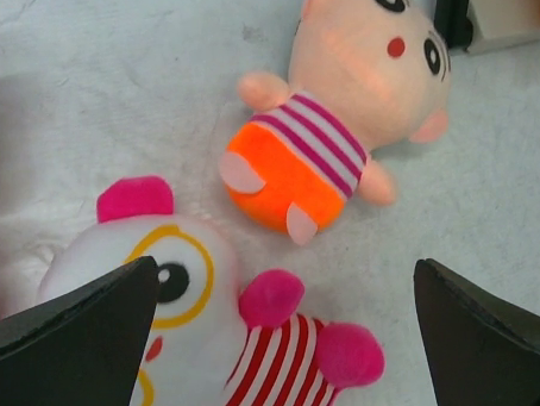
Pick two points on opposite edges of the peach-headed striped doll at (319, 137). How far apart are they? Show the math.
Physical size ≈ 16.2 cm
Endpoints: (258, 221), (416, 5)
Size in the image = √((416 − 258)² + (221 − 5)²) = 268 px
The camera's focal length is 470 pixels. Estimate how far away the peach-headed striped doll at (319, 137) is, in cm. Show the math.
Depth = focal length × physical size ÷ size in the image = 470 × 16.2 ÷ 268 = 28.4 cm
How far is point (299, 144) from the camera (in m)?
0.27
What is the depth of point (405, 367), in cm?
34.4
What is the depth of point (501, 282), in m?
0.37
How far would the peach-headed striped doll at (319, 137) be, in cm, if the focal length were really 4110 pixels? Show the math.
Depth = focal length × physical size ÷ size in the image = 4110 × 16.2 ÷ 268 = 248.4 cm
